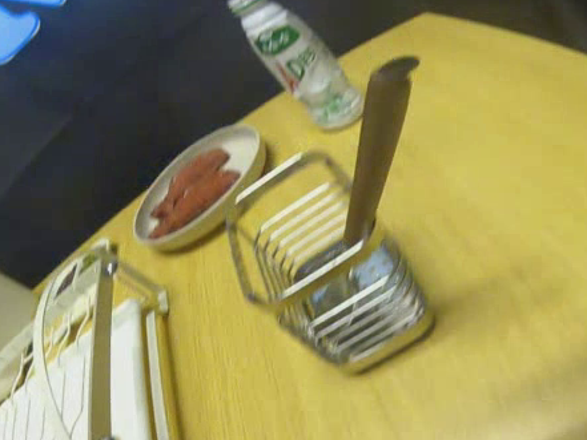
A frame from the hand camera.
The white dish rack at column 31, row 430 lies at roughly 35.9 cm from the camera.
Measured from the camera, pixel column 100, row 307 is 30.5 cm away.
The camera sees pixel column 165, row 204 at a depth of 53.7 cm.
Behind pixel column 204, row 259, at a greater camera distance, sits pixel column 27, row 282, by 35.7 cm.
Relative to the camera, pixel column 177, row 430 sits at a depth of 26.6 cm.
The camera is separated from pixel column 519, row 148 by 29.3 cm.
